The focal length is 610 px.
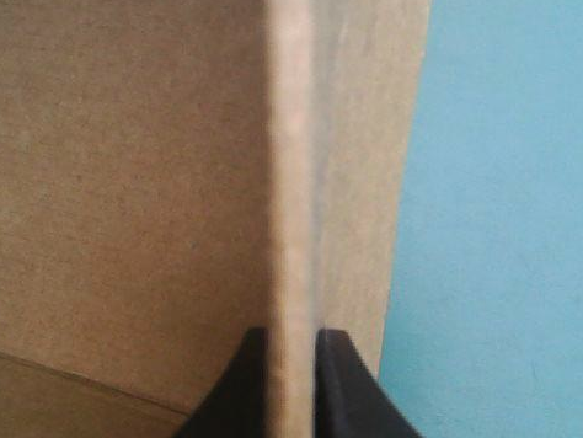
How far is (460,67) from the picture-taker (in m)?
0.295

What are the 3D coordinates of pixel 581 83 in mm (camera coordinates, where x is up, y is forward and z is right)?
(64, 290, 137)

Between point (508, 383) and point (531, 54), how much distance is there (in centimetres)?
15.4

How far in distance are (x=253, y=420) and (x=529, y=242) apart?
0.755 ft

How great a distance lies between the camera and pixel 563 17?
29.4cm

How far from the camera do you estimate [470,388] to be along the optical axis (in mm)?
278

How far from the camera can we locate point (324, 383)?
97mm

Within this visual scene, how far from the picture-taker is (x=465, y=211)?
0.287 metres

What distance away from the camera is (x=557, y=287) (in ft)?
0.920

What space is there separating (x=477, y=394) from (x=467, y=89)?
5.61 inches

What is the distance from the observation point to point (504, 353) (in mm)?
279

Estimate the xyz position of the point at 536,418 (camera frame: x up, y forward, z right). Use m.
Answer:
(-0.089, 0.275, 0.109)

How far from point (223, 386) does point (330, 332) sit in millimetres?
29

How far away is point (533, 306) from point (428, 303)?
1.84 inches

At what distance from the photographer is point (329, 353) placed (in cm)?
10.6

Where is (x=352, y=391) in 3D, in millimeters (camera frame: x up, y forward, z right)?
(-26, 93, 9)

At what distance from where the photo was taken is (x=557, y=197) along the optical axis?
28.5cm
